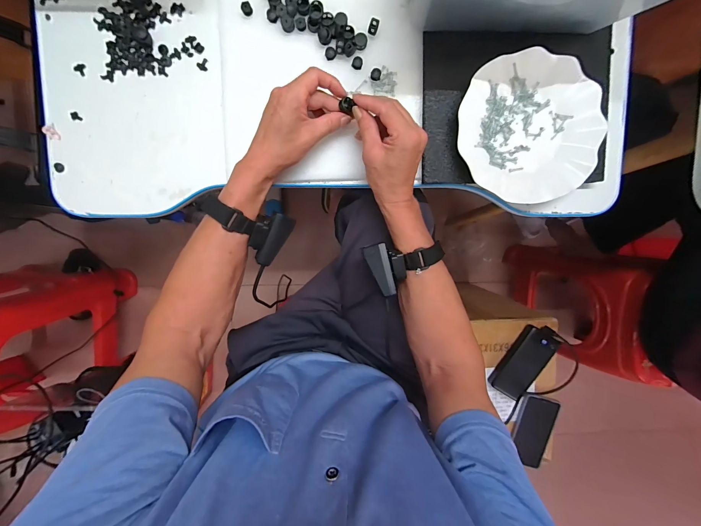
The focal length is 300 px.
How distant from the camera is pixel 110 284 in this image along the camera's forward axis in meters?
0.970

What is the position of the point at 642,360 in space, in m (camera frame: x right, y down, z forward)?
(0.634, 0.211, 0.645)

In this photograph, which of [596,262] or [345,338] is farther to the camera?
[596,262]

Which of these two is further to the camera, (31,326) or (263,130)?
(31,326)

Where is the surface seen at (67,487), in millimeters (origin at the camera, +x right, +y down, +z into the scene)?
(-189, 150, 199)

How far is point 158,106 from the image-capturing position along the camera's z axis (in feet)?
1.316

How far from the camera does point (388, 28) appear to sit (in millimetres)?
388

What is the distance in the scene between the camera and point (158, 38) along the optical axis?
39.1cm

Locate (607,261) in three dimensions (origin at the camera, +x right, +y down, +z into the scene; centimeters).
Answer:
(64.2, -0.4, 74.3)

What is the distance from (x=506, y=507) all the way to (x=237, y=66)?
1.827ft

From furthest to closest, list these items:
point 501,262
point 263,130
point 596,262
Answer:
point 501,262 → point 596,262 → point 263,130

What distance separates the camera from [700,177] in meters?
0.363

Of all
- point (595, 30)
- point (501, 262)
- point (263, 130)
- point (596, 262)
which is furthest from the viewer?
point (501, 262)

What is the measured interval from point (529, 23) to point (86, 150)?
0.592 metres

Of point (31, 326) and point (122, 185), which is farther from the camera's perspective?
point (31, 326)

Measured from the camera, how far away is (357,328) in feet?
1.612

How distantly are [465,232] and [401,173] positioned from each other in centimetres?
78.9

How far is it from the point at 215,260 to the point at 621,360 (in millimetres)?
877

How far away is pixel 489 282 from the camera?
110.3 centimetres

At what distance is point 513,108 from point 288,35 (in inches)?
12.21

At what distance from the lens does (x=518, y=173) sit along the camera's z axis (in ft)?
1.306

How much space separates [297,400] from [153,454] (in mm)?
141

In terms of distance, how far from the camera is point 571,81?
37.9 cm
